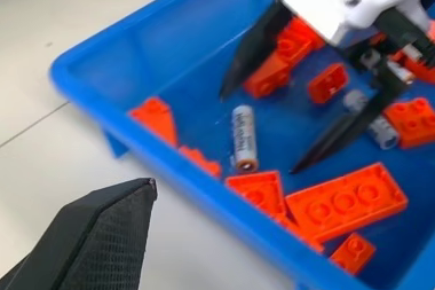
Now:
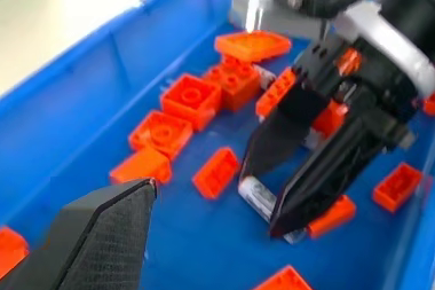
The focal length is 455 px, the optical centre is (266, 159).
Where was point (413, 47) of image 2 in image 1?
moved
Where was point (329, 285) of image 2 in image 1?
[410, 186]
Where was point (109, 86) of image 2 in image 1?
[247, 1]
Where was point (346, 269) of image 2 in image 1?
[428, 177]
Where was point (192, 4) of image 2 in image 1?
out of view
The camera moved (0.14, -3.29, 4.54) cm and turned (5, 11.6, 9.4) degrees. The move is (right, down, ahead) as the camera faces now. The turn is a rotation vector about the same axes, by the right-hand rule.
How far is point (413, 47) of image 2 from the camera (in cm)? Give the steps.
Match in image 1: it moved, so can't triangulate
Depth ~ 20.9 cm
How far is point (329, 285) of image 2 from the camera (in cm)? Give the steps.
Match in image 1: (410, 186)
Lens distortion: small
Corrected for the turn = (410, 186) rotated by (-5, -11.6, -9.4) degrees = (320, 208)
Parallax in y = 208 - 285 = -77 px
Pixels from centre = 208 - 159 = 49 px
Depth = (focal length * move down - pixels from centre * move ahead) / parallax = (455 * (-3.29) - 49 * 4.54) / (-77) = (-1496.95 - 222.46) / (-77) = -1719.41 / (-77) = 22.3 cm
